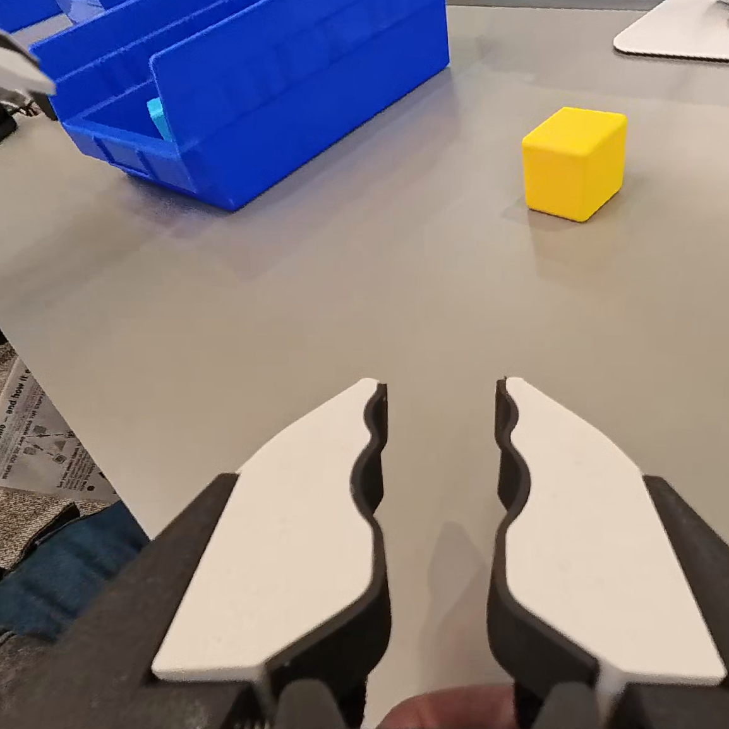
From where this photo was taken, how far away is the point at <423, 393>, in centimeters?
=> Approximately 23 centimeters.
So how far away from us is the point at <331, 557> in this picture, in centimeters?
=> Approximately 8 centimeters.
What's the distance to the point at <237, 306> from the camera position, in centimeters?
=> Approximately 33 centimeters.
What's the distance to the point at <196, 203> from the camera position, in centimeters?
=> Approximately 45 centimeters.
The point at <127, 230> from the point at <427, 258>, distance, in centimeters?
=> Approximately 27 centimeters.
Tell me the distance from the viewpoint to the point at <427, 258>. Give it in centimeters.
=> Approximately 31 centimeters.
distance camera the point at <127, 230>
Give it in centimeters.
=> Approximately 45 centimeters.
